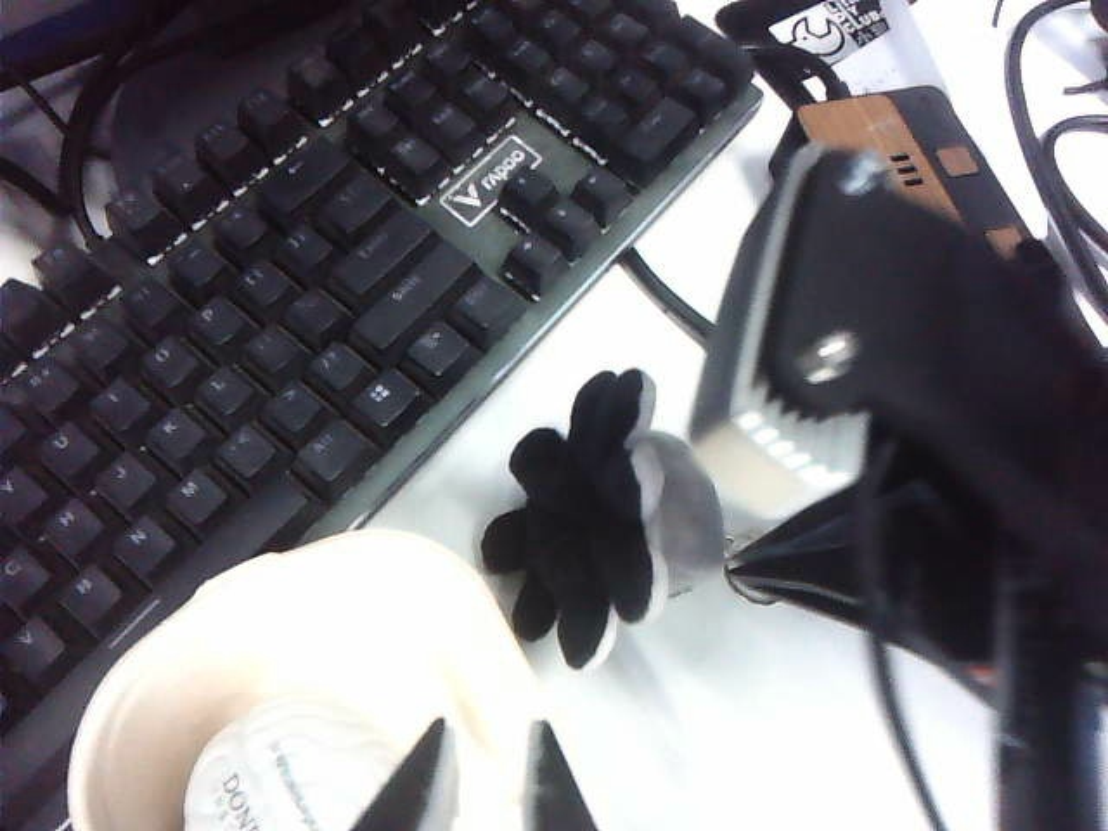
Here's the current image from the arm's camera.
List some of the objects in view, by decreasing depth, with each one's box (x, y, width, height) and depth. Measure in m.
black keyboard: [0, 0, 758, 831], 0.259 m
beige plastic bowl: [68, 531, 472, 300], 0.249 m
black plush toy: [481, 370, 243, 298], 0.221 m

